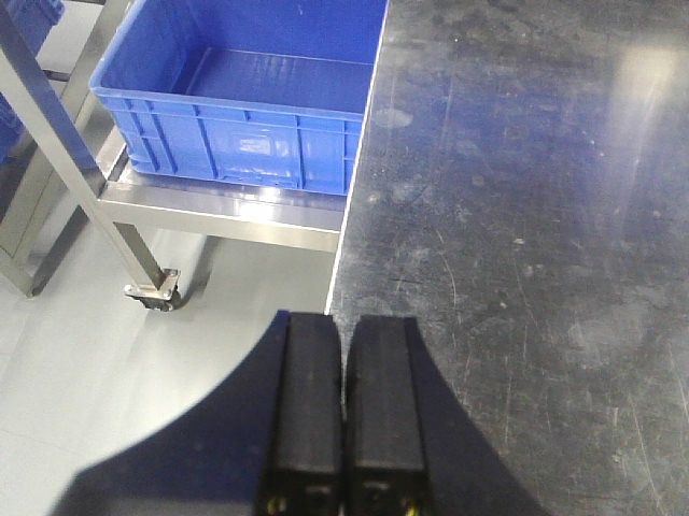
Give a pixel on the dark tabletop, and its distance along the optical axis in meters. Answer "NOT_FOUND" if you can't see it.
(517, 215), 0.30 m
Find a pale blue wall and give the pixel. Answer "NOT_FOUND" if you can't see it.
NOT_FOUND
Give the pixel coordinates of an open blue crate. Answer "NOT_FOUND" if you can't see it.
(248, 108)
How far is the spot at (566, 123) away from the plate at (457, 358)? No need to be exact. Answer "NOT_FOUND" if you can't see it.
NOT_FOUND
